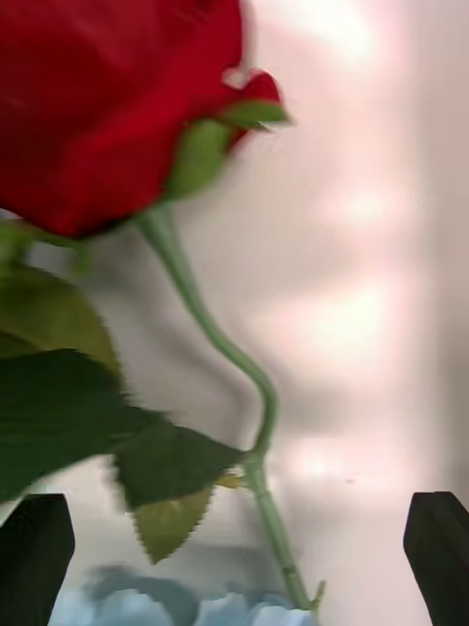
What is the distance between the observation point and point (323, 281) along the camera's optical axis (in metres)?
0.116

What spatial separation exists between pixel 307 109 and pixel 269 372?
0.078 m

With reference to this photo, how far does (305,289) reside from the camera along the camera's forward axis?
117mm

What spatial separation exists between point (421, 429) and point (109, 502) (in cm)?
10.9

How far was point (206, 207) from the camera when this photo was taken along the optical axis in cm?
11.4

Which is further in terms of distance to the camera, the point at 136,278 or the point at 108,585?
the point at 108,585

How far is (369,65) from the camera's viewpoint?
104mm

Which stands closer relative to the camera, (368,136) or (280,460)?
(368,136)

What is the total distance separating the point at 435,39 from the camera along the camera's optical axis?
10.2 cm

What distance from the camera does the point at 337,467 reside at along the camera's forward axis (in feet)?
0.420

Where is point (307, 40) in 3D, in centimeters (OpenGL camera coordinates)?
(2.1, 7.5, -10.4)

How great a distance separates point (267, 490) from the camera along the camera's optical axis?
0.128 metres

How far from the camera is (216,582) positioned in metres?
0.139

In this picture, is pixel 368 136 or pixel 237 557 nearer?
pixel 368 136

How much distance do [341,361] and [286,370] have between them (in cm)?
1.7

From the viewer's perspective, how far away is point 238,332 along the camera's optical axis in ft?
0.396

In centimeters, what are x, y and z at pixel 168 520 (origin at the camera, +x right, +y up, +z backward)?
(-2.2, -7.3, -13.5)

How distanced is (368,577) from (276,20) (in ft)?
0.593

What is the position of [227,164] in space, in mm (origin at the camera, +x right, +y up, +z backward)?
(-1, 43, -111)

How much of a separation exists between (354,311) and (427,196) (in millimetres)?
39

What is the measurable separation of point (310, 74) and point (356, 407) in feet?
0.328
